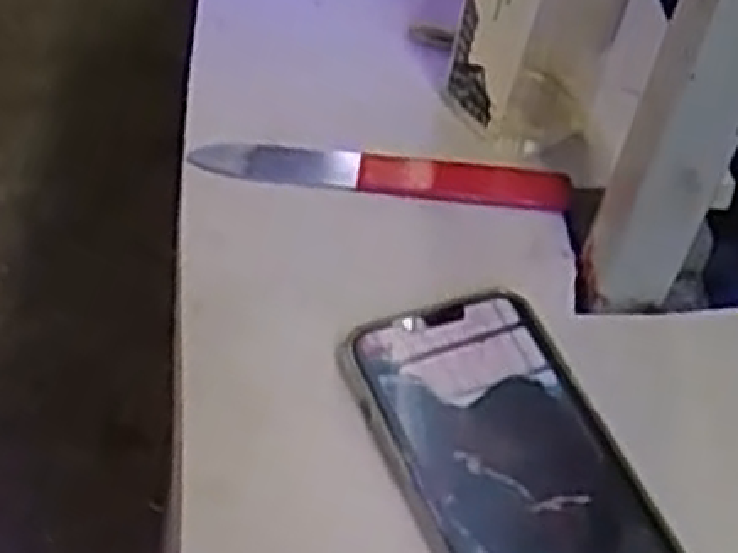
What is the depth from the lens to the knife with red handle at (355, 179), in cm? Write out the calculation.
Edges: (188, 155), (572, 193)
Physical span parallel to the image plane ≈ 17.4 cm
Apparent span = √((572 - 188)² + (193 - 155)²) = 386 px
Focal length ≈ 1270 px
Depth = focal length · physical span / apparent span = 1270 · 17.4 / 386 = 57.2 cm
